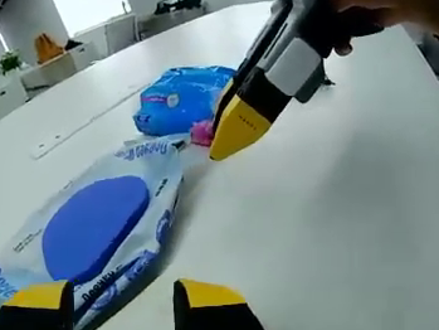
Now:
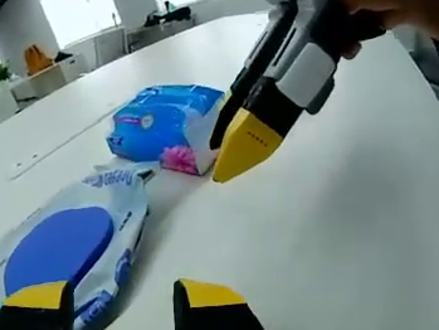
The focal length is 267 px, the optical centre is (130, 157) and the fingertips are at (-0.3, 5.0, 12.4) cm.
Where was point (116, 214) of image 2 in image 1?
[151, 182]
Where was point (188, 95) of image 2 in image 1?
[212, 75]
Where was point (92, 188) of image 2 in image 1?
[124, 161]
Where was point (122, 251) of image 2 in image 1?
[162, 212]
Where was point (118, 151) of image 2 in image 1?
[145, 129]
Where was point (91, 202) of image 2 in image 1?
[124, 172]
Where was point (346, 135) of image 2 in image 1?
[352, 123]
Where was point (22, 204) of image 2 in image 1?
[51, 179]
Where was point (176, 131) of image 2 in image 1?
[203, 108]
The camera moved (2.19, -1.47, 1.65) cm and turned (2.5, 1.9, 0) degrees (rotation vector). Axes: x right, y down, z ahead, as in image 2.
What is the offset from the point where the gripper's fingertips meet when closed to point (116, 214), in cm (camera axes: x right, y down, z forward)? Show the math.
Same point in image 1: (151, 182)
Lens distortion: small
Without the rotation = (151, 182) rotated by (-2.5, -1.9, 0) degrees = (142, 194)
Parallax in x = 142 − 116 = 26 px
Pixels from centre = 142 − 130 = 12 px
Depth = (focal length × move right − pixels from centre × move ahead) ÷ parallax = (267 × 2.19 − 12 × 1.65) ÷ 26 = (584.73 − 19.8) ÷ 26 = 564.93 ÷ 26 = 21.7 cm
Right of the camera = (x − centre x) × depth ÷ focal length = (116 − 130) × 21.7 ÷ 267 = -1.1 cm
Down from the camera = (y − centre y) × depth ÷ focal length = (214 − 157) × 21.7 ÷ 267 = 4.6 cm
Offset = (right, down, depth) − fingertips = (-1.1, 4.6, 21.7) − (-0.3, 5.0, 12.4) = (-0.8, -0.4, 9.3) cm
Between the fingers? no
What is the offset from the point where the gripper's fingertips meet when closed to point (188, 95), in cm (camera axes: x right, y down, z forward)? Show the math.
Same point in image 1: (212, 75)
Lens distortion: too large to triangulate
Depth ≈ 26.7 cm
Right of the camera ≈ 6.0 cm
Down from the camera ≈ -6.5 cm
Offset = (right, down, depth) − fingertips = (6.0, -6.5, 26.7) − (-0.3, 5.0, 12.4) = (6.3, -11.5, 14.3) cm
Between the fingers? no
